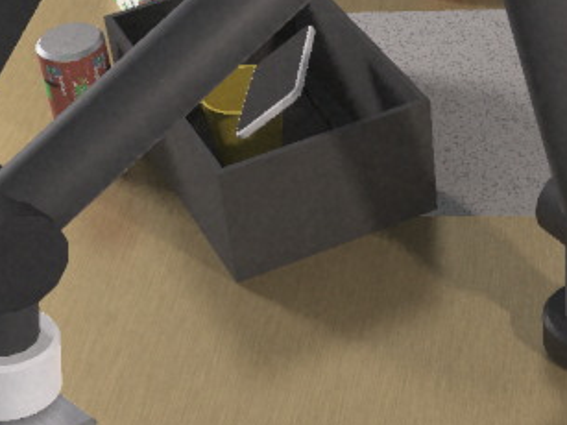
- line length the surface at (255, 259) to the surface at (205, 198) (m): 0.07
- depth reading for the surface at (425, 19) (m): 1.73
- measured distance the surface at (250, 291) to the surface at (226, 128) (m): 0.17
